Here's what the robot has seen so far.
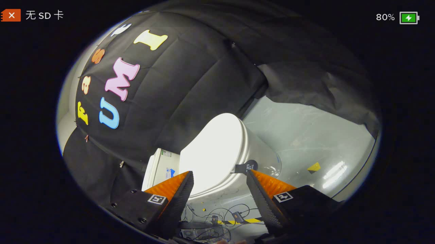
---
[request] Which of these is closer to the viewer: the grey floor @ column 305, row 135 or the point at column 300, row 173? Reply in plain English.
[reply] For the grey floor @ column 305, row 135 versus the point at column 300, row 173, closer to the camera is the point at column 300, row 173.
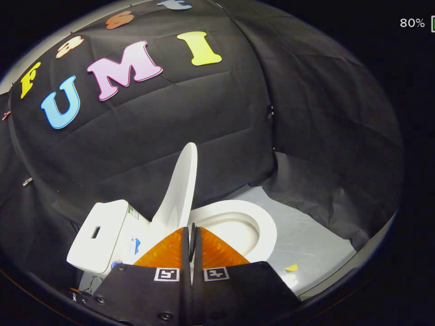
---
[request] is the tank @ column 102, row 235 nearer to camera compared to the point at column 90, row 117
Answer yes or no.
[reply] Yes
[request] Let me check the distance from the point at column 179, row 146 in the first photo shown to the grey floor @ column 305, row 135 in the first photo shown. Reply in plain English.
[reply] Straight-line distance, the point at column 179, row 146 in the first photo shown to the grey floor @ column 305, row 135 in the first photo shown: 41 inches.
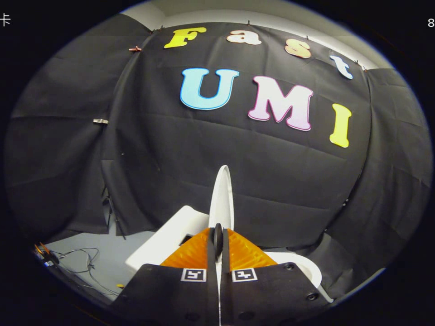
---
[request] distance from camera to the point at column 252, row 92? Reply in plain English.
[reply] The camera sees the point at column 252, row 92 at a depth of 28 inches.
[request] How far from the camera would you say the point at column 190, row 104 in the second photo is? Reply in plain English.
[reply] From where the picture was taken, the point at column 190, row 104 in the second photo is about 26 inches away.
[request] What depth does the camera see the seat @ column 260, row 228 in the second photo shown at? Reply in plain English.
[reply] The depth of the seat @ column 260, row 228 in the second photo shown is 16 inches.
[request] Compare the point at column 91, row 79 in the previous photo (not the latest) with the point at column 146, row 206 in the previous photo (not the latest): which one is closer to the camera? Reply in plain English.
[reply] Measured from the camera, the closer of the point at column 91, row 79 in the previous photo (not the latest) and the point at column 146, row 206 in the previous photo (not the latest) is the point at column 91, row 79 in the previous photo (not the latest).
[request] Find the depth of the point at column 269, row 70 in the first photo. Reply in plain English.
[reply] Relative to the camera, the point at column 269, row 70 in the first photo sits at a depth of 28 inches.
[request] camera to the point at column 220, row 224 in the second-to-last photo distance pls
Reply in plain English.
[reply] From the look of it, the point at column 220, row 224 in the second-to-last photo is 20 inches from the camera.
